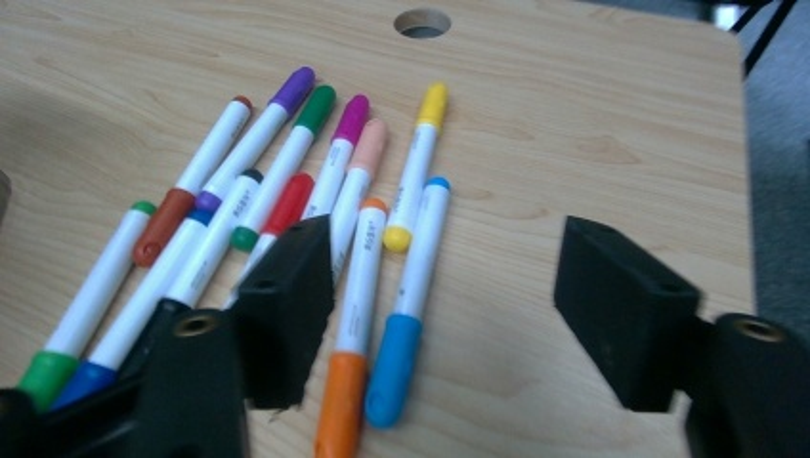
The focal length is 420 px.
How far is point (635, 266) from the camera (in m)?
0.077
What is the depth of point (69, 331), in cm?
19.1
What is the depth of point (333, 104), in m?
0.300
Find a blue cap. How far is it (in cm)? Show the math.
Position in the image: (388, 384)
Edge pixels: (378, 425), (407, 315)
Apparent size = sqrt((407 - 378)**2 + (425 - 315)**2) = 114 px
True size ~ 4.7 cm
Distance from the camera = focal length * true size / apparent size = 420 * 4.7 / 114 = 17.3 cm
